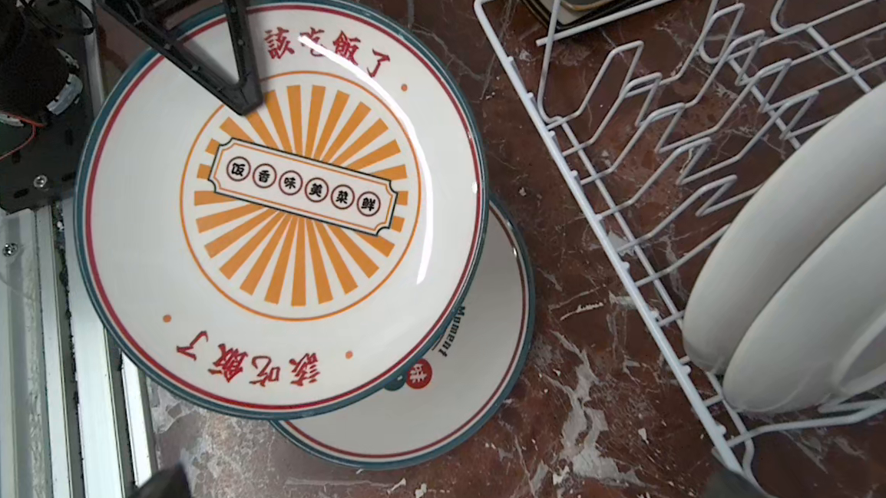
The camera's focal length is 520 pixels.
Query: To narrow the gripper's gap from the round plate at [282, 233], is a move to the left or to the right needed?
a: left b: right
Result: a
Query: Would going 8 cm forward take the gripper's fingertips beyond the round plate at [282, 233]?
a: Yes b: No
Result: b
